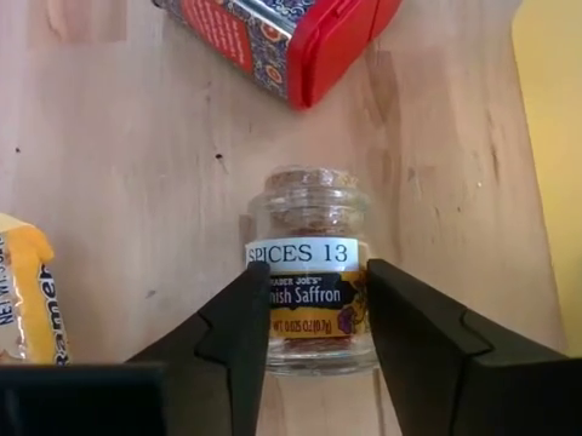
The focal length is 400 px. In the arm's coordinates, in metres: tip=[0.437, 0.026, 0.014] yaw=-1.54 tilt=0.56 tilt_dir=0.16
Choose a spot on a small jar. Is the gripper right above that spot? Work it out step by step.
Small jar: at (308, 210)
Going straight down, the gripper lands at: (325, 282)
Error right in the image ≈ -0.004 m
Error up in the image ≈ 0.019 m
Image right, in the arm's axes = (cos(yaw), sin(yaw)) = (cos(-1.54), sin(-1.54)) = (0.031, -1.000)
Image up, in the arm's axes = (-sin(yaw), cos(yaw)) = (1.000, 0.031)
Move = error right × image right + error up × image up = -0.004 × (0.031, -1.000) + 0.019 × (1.000, 0.031) = (0.019, 0.005) m
Goal = tip + move = (0.437, 0.026) + (0.019, 0.005) = (0.456, 0.031) m
Distance to move = √(0.019² + 0.005²) = 0.01965 m
Lined up (within 0.02 m)? 0.01965 < 0.02, so yes
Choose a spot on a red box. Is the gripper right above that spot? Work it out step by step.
Red box: at (295, 41)
Going straight down, the gripper lands at: (325, 282)
Error right in the image ≈ -0.008 m
Error up in the image ≈ 0.065 m
Image right, in the arm's axes = (cos(yaw), sin(yaw)) = (cos(-1.54), sin(-1.54)) = (0.031, -1.000)
Image up, in the arm's axes = (-sin(yaw), cos(yaw)) = (1.000, 0.031)
Move = error right × image right + error up × image up = -0.008 × (0.031, -1.000) + 0.065 × (1.000, 0.031) = (0.065, 0.010) m
Goal = tip + move = (0.437, 0.026) + (0.065, 0.010) = (0.502, 0.036) m
Distance to move = √(0.065² + 0.010²) = 0.066 m
Lined up (within 0.02 m)? 0.066 ≥ 0.02, so no
